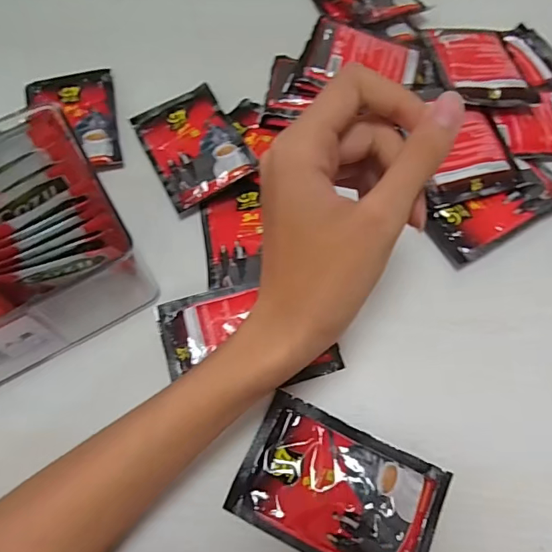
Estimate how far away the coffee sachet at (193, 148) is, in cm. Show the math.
Edge pixels: (170, 100), (219, 192)
Physical size ≈ 7.7 cm
Apparent size = √((219 - 170)² + (192 - 100)²) = 104 px
Focal length ≈ 470 px
Distance from the camera = focal length · physical size / apparent size = 470 · 7.7 / 104 = 34.8 cm
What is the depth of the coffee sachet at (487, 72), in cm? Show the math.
Edge pixels: (422, 30), (539, 101)
Physical size ≈ 10.3 cm
Apparent size = √((539 - 422)² + (101 - 30)²) = 137 px
Distance from the camera = focal length · physical size / apparent size = 470 · 10.3 / 137 = 35.3 cm
